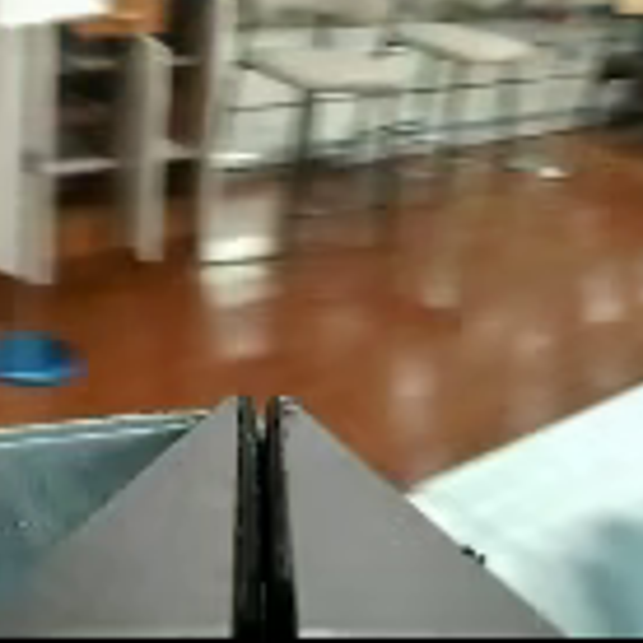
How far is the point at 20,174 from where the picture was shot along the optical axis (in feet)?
8.446

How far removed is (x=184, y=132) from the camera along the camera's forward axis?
3163 millimetres

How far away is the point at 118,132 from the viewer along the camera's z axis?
9.847 ft

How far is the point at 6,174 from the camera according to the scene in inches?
102.24

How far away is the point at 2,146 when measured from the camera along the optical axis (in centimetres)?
256.7

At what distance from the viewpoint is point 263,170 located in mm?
3757

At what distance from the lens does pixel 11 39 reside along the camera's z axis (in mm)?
2418

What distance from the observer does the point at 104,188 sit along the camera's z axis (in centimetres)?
311.9
